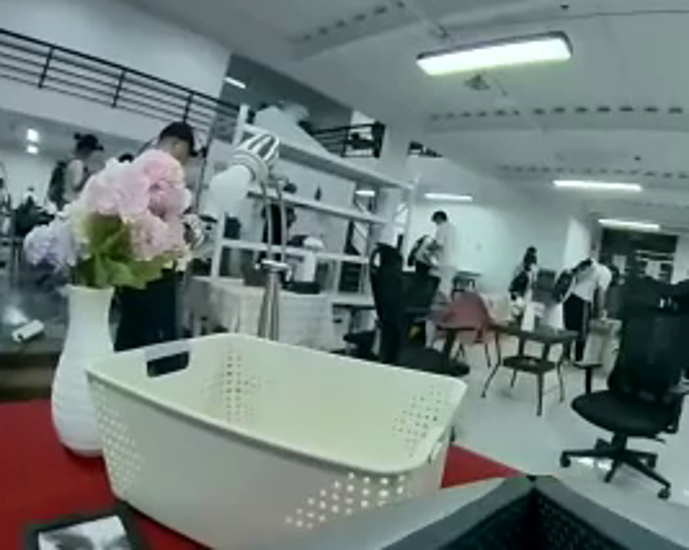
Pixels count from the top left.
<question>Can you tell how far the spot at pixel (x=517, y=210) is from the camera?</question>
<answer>Depth: 14ft.</answer>
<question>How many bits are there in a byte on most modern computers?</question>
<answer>Eight bits</answer>
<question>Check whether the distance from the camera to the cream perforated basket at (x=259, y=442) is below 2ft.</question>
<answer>yes</answer>
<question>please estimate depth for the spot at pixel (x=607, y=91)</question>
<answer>Somewhere near 9ft.</answer>
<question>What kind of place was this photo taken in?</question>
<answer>It was taken in a large, bright indoor workspace with office chairs, shelves and several people in the background.</answer>
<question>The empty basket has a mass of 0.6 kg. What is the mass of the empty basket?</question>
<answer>0.6 kg</answer>
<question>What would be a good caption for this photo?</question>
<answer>A vase of flowers and a plastic basket sit in the foreground of a busy indoor workspace.</answer>
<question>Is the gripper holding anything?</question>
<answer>No gripper can be clearly made out in the photo, and nothing is seen being held by one.</answer>
